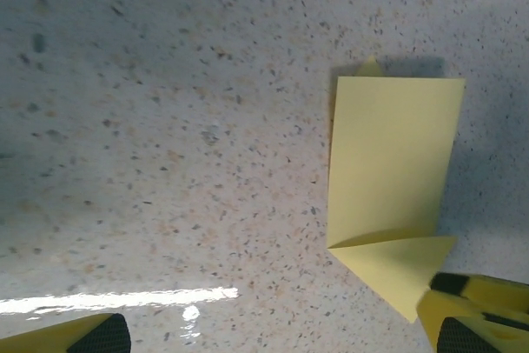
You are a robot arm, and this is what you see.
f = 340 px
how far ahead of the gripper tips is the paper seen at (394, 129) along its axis 14.1 centimeters
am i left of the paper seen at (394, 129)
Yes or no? Yes
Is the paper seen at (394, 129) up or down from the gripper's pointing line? Up
